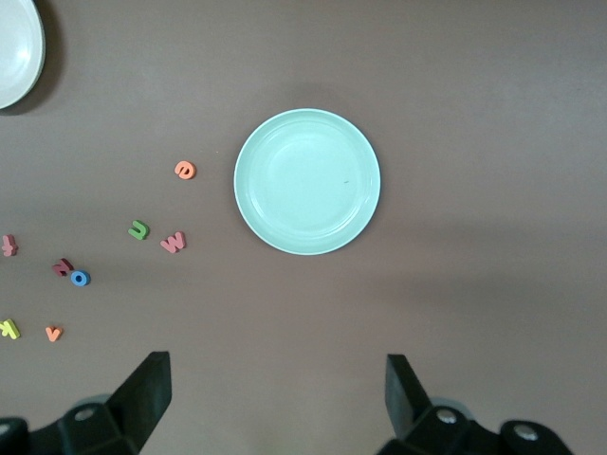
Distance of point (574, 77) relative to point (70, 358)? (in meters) 0.866
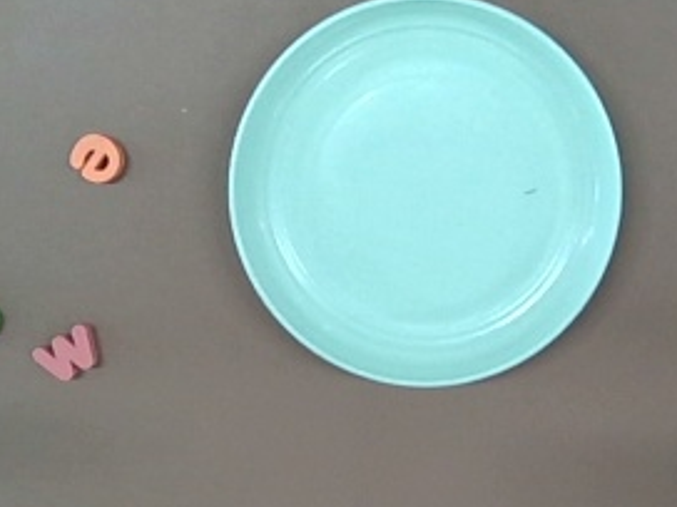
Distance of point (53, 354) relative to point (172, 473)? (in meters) 0.096
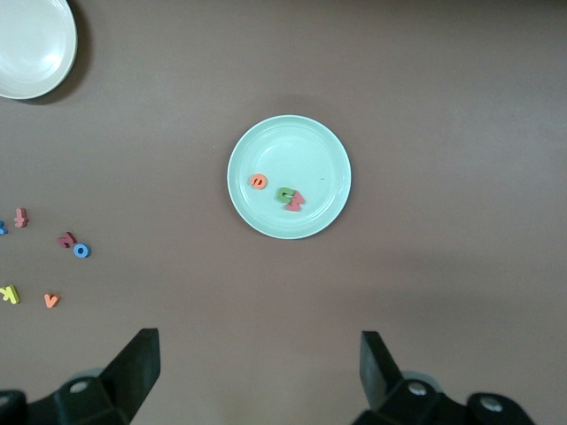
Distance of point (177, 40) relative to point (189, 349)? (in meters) 0.536
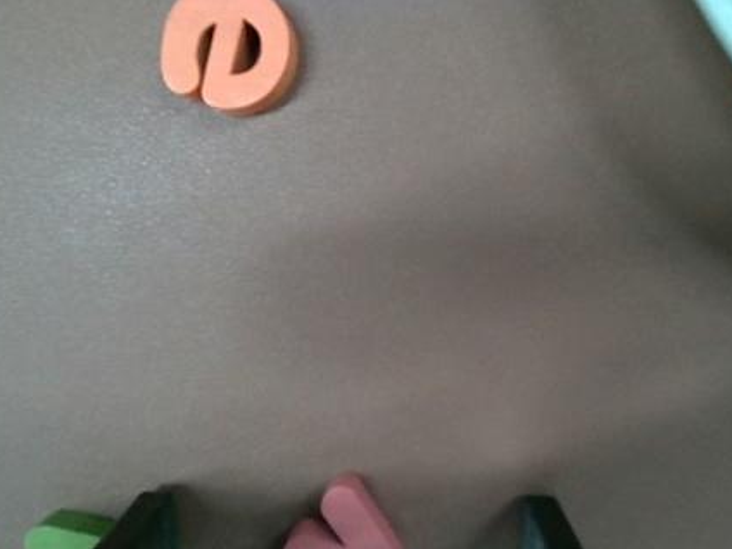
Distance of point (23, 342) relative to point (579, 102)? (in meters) 0.131
